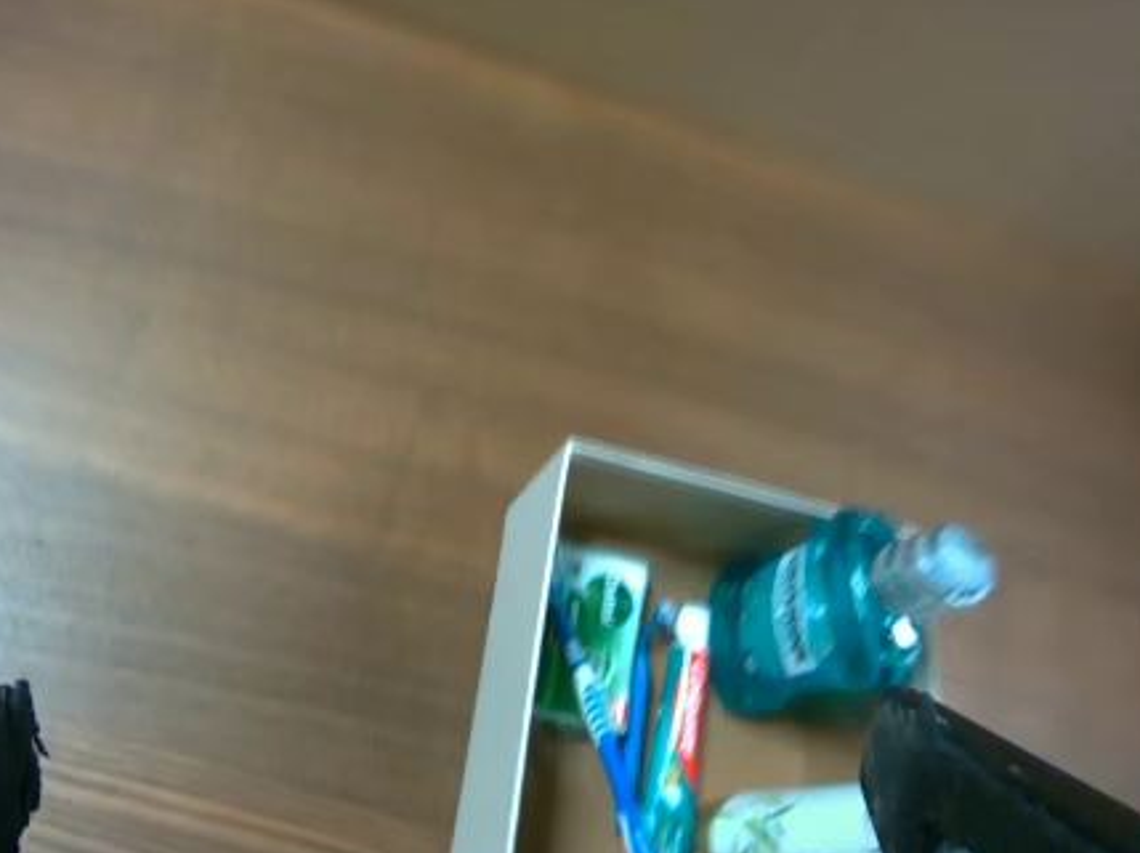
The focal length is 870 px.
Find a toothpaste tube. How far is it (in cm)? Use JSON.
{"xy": [676, 758], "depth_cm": 43.2}
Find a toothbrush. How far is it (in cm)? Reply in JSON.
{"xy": [593, 697], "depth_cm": 42.6}
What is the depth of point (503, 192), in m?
0.578
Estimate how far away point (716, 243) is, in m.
0.600
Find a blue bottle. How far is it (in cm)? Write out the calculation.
Location: (822, 612)
Opposite edges: (833, 515), (867, 695)
Size in pixels = sqrt((867 - 833)^2 + (695 - 515)^2) = 183 px
True size ≈ 8.0 cm
Distance = focal length * true size / size in pixels = 870 * 8.0 / 183 = 38.0 cm
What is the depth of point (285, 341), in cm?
50.0
